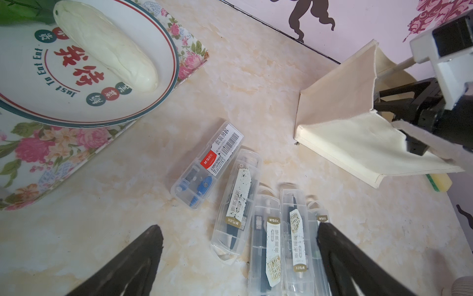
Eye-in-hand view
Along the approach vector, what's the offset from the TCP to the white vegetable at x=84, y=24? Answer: 15.0 cm
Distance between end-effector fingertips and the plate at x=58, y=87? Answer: 24.8 cm
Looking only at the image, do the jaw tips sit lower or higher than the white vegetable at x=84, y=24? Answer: lower
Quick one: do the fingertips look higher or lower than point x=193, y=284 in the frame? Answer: higher
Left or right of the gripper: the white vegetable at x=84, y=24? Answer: left
